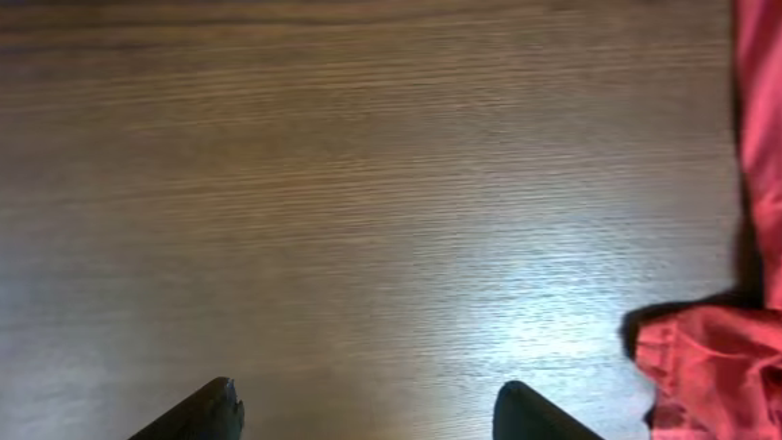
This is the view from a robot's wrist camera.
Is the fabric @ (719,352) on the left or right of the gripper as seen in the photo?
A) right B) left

A) right

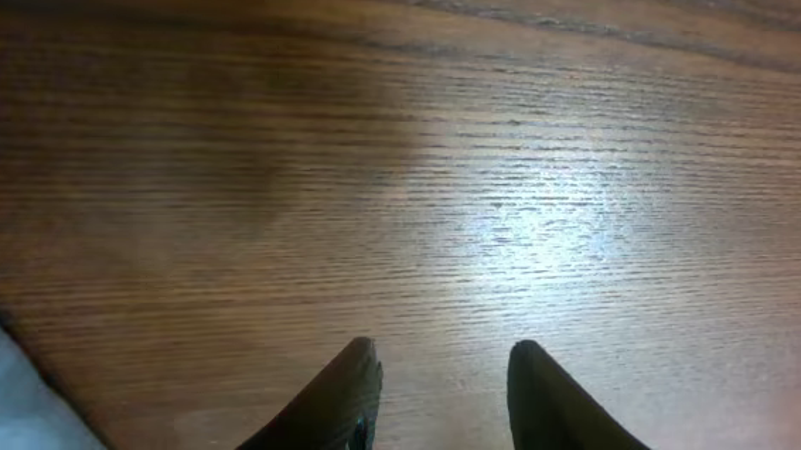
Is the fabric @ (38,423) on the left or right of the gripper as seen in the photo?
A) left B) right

A) left

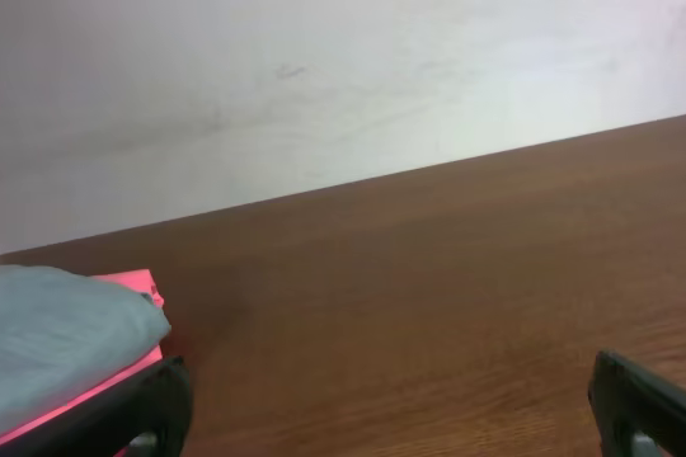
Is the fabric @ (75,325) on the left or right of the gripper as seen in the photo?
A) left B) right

A) left

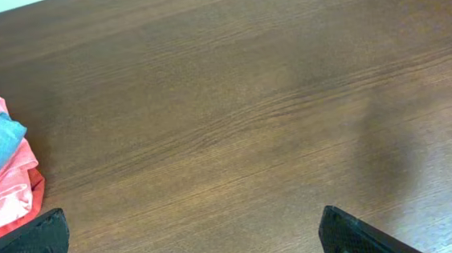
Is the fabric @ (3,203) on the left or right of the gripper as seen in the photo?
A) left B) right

A) left

